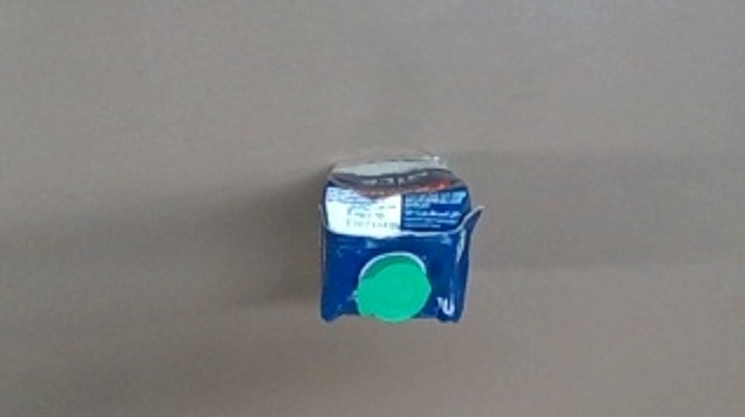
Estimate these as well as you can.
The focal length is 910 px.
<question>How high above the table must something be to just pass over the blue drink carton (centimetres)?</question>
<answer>20.7 centimetres</answer>
